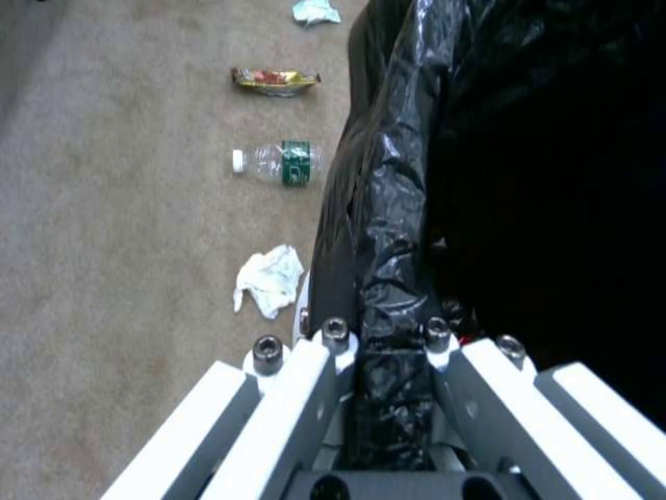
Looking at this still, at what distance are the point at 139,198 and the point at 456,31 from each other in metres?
0.586

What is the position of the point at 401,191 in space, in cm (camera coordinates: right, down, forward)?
(2.2, -1.4, 11.0)

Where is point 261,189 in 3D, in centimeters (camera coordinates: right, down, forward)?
(-13.9, -8.6, 65.1)

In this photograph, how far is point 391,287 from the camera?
0.329 ft

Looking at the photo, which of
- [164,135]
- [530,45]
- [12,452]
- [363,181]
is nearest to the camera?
[363,181]

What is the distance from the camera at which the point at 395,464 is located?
0.090 meters

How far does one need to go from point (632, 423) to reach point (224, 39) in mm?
898

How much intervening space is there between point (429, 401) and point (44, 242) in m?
0.623

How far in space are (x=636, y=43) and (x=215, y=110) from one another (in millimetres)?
684

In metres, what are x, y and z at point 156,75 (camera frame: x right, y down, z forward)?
(-0.371, -0.271, 0.696)

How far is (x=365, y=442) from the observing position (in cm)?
9.1

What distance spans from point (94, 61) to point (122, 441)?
0.566 m

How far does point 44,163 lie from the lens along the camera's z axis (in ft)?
1.815

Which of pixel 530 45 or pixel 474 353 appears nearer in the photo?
pixel 474 353

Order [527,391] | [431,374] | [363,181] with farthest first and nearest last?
[363,181]
[431,374]
[527,391]

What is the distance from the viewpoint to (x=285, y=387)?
0.077 metres

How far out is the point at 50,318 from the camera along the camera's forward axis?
1.526 feet

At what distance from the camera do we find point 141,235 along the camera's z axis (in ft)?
1.803

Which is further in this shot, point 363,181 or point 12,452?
point 12,452

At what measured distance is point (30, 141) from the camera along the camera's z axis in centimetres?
56.1

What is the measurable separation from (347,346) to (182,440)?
0.146ft

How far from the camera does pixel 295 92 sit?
2.591ft

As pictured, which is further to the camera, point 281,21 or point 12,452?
point 281,21
